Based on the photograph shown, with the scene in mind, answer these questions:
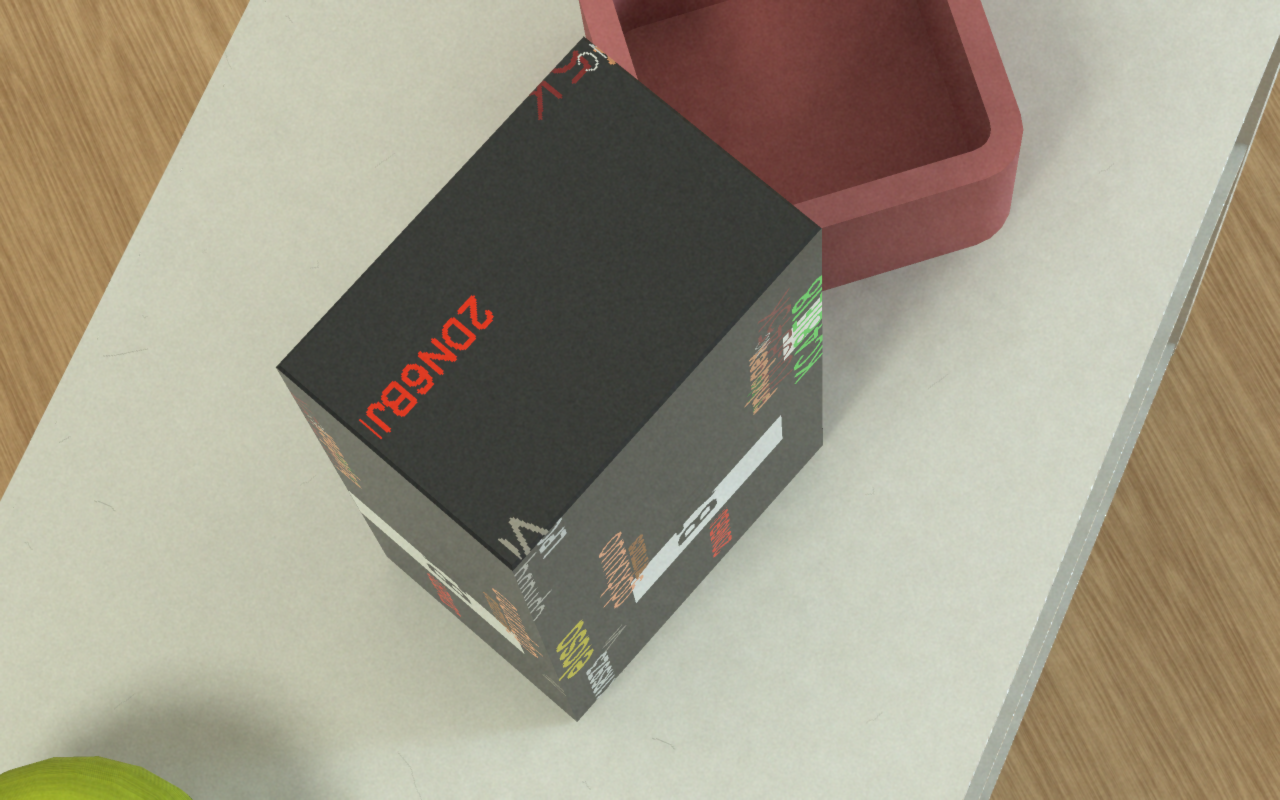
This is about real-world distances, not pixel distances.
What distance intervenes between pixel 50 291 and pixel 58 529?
54.5 centimetres

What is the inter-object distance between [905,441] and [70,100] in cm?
65.6

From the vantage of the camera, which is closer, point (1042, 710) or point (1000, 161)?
point (1000, 161)

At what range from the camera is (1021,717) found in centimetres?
127.0

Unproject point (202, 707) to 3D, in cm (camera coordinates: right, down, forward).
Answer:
(-11.0, 7.8, 81.3)

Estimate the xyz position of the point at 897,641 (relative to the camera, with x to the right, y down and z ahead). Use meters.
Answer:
(0.065, 0.061, 0.807)

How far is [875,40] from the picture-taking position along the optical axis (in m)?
0.848

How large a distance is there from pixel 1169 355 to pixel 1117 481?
0.188 ft

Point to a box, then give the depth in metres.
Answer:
(575, 375), 0.650 metres

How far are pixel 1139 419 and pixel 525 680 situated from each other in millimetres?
545

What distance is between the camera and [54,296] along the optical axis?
1.357 metres

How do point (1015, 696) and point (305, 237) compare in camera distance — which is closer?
point (305, 237)

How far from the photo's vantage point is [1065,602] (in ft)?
4.205

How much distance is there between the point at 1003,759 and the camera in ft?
4.154

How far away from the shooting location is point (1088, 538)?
1.288 meters

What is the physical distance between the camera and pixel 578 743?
805 millimetres

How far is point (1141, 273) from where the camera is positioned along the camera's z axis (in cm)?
83.0

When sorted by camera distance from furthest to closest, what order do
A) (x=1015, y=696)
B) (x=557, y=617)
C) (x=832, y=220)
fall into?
(x=1015, y=696) → (x=832, y=220) → (x=557, y=617)
